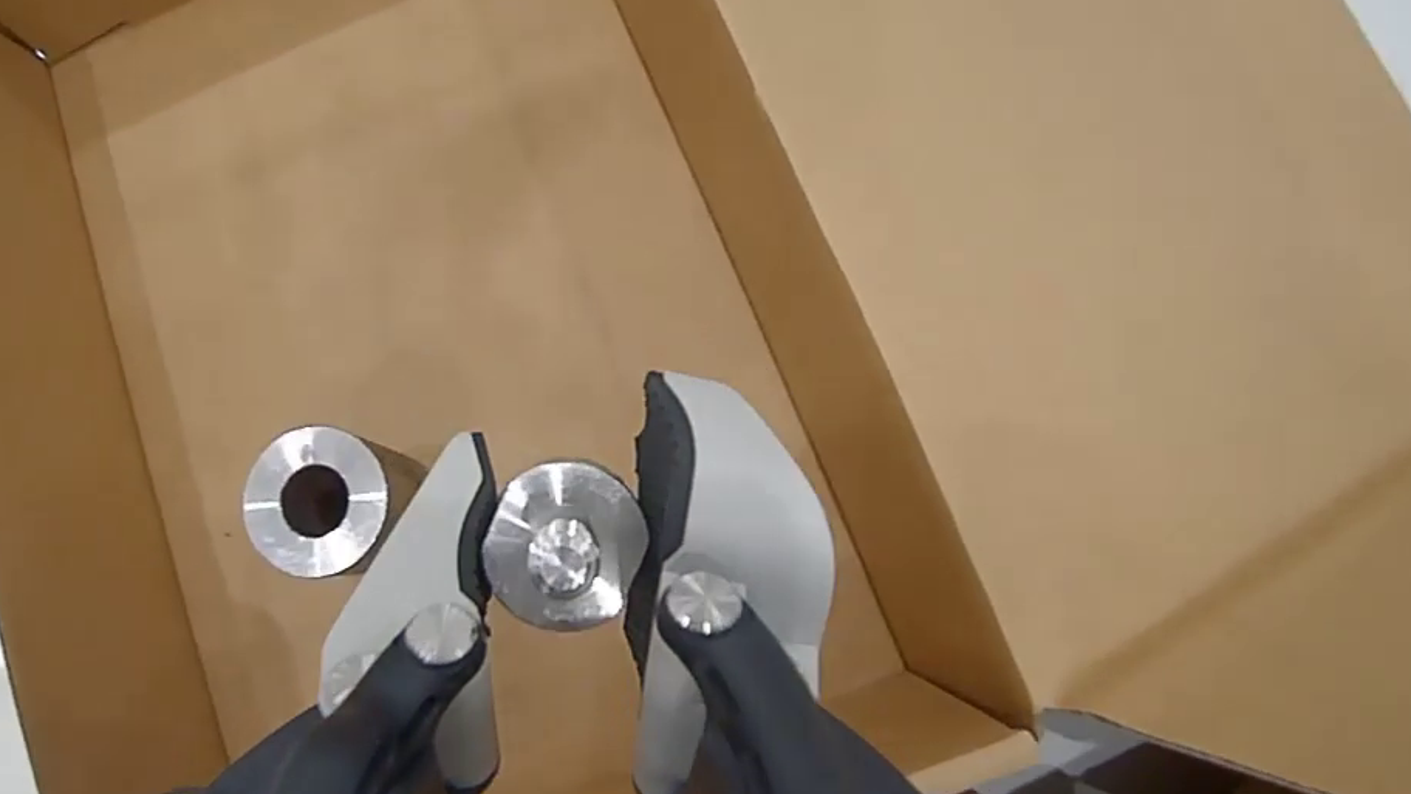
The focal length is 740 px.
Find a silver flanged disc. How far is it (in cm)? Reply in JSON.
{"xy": [565, 539], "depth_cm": 10.7}
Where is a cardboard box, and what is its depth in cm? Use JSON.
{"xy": [503, 41], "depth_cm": 24.7}
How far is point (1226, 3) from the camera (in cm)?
23.5
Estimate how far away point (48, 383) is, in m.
0.215
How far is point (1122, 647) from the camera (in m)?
0.149
